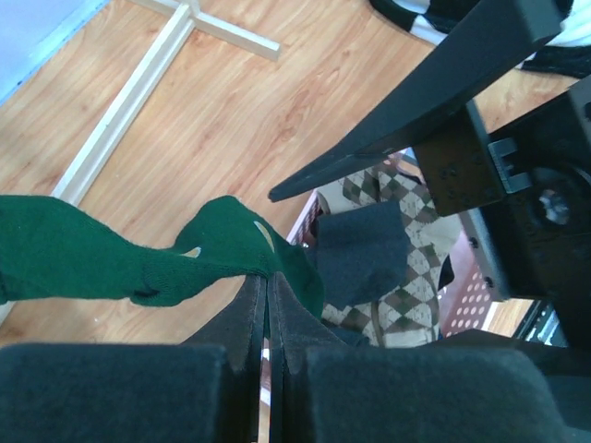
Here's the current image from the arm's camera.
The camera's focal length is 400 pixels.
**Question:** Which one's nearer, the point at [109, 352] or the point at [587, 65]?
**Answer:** the point at [109, 352]

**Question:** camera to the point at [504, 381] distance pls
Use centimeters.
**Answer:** approximately 3.3 centimetres

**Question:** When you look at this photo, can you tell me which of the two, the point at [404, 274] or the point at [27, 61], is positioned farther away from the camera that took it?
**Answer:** the point at [27, 61]

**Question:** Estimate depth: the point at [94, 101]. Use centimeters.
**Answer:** approximately 53.0 centimetres

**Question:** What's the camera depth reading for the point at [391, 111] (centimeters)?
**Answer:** approximately 15.0 centimetres

